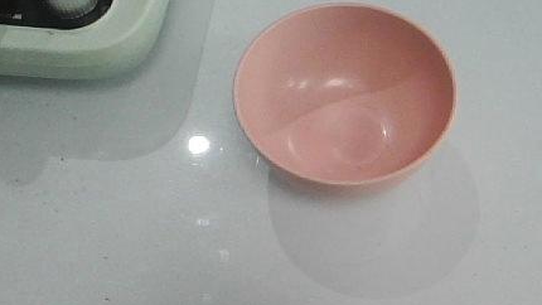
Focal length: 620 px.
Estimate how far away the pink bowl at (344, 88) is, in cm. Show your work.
Physical size ≈ 13.5 cm
Edge pixels: (235, 94), (454, 94)
Size in the image = 454 − 235 = 219 px
Distance from the camera = focal length × physical size ÷ size in the image = 620 × 13.5 ÷ 219 = 38.2 cm
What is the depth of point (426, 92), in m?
0.395
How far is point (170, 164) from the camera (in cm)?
41.7
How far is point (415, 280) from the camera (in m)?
0.382
